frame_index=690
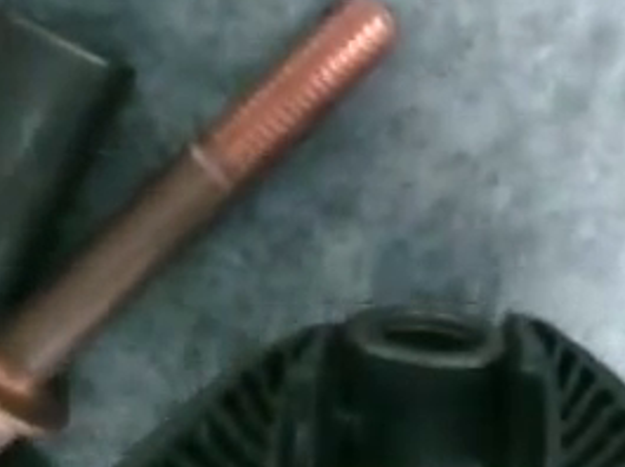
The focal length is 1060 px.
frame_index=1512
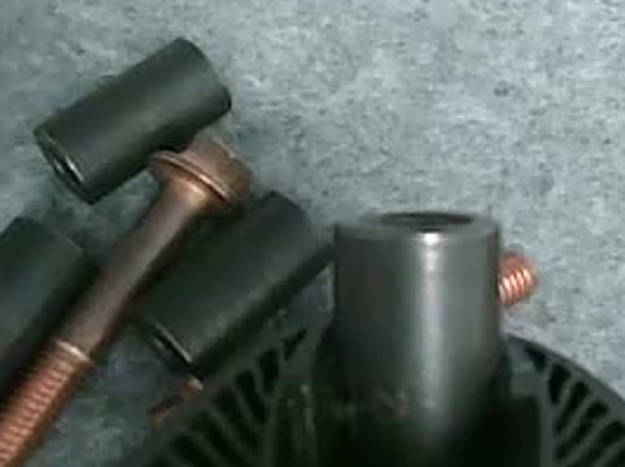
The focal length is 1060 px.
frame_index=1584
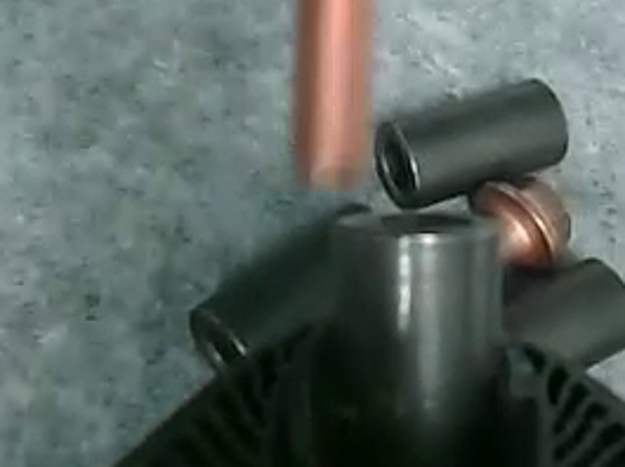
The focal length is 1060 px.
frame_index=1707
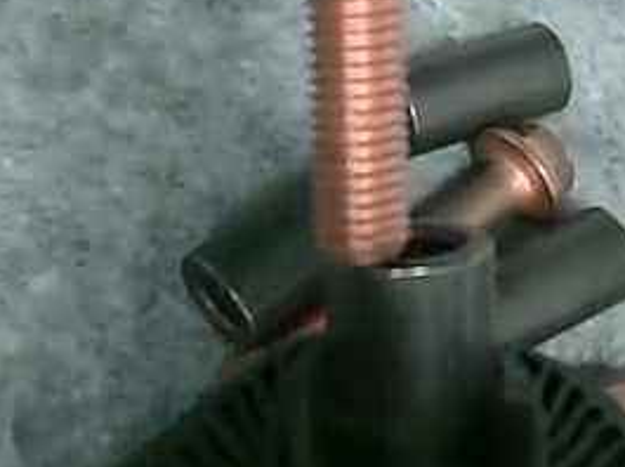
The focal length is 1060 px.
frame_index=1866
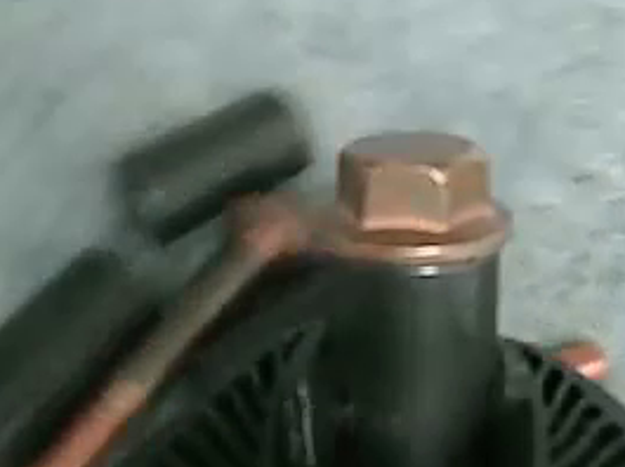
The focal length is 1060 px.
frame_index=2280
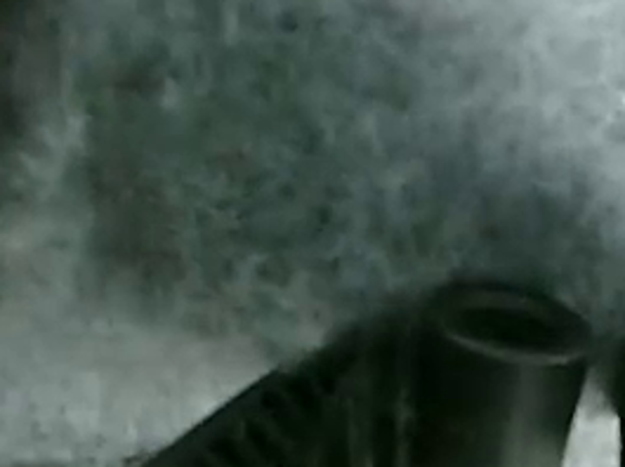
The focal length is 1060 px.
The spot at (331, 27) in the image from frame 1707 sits four inches from the camera.
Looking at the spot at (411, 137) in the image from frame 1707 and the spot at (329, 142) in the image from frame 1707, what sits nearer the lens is the spot at (329, 142) in the image from frame 1707.
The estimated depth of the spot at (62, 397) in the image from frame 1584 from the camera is seven inches.
